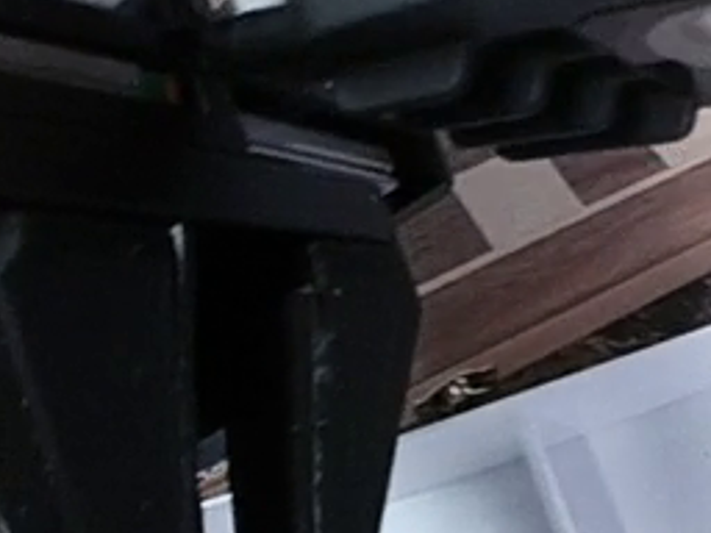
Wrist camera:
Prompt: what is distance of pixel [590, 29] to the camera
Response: Somewhere near 6.4 cm.

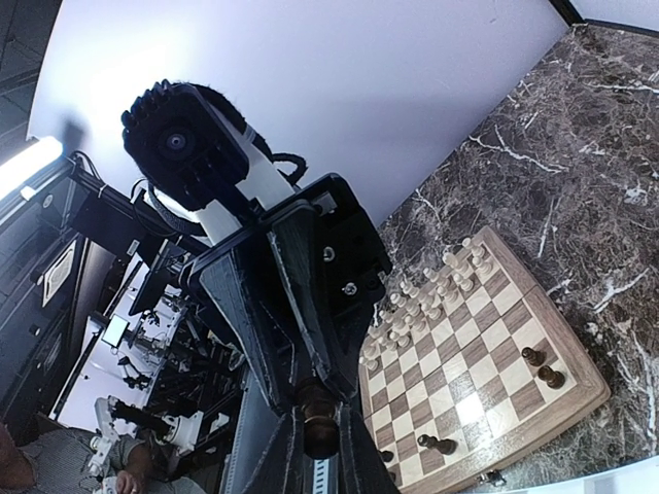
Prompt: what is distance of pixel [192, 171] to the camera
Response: Somewhere near 13.1 cm.

